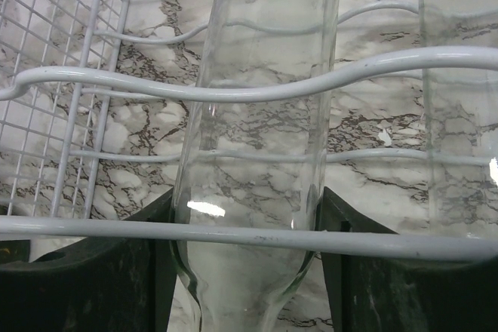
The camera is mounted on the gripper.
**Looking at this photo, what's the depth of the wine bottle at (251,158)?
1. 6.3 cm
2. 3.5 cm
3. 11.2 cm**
3

